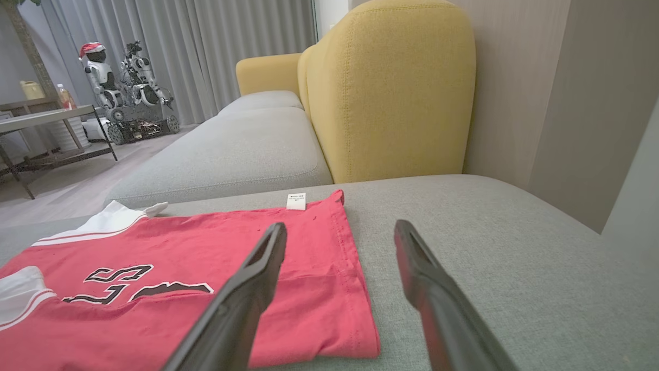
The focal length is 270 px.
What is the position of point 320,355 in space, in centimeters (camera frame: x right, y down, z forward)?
(-0.6, 11.8, 17.5)

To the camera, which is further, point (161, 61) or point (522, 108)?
point (161, 61)

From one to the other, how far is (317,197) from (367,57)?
0.294 meters

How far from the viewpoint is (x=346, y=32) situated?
0.538 meters

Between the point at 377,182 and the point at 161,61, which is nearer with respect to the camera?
the point at 377,182

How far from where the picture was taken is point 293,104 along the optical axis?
5.903 ft

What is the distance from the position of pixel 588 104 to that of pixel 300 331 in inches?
22.87

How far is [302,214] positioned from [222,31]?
3.681 m

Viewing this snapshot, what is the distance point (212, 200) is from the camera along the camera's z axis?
17.98 inches

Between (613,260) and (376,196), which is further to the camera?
(376,196)

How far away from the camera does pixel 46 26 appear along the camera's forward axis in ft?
9.592

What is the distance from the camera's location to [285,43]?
342.7cm

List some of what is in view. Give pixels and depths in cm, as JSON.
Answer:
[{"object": "low table", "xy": [44, 119], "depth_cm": 164.0}]

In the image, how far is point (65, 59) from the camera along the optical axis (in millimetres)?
3112

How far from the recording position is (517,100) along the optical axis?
493 millimetres

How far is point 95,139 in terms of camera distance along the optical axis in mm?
3028

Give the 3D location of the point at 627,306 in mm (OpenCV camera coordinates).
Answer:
(251, 101, 198)

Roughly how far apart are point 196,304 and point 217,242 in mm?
104
